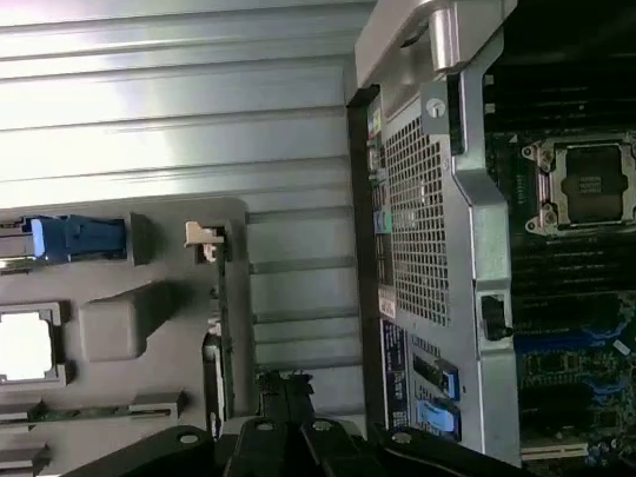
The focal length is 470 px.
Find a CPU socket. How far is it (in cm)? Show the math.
Location: (584, 172)
Opposite edges: (577, 137), (583, 232)
Apparent size = √((583 − 577)² + (232 − 137)²) = 95 px
Physical size ≈ 7.1 cm
Distance = focal length × physical size ÷ apparent size = 470 × 7.1 ÷ 95 = 35.1 cm
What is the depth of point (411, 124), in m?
0.259
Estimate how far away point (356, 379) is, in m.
0.366
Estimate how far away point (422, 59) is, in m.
0.250
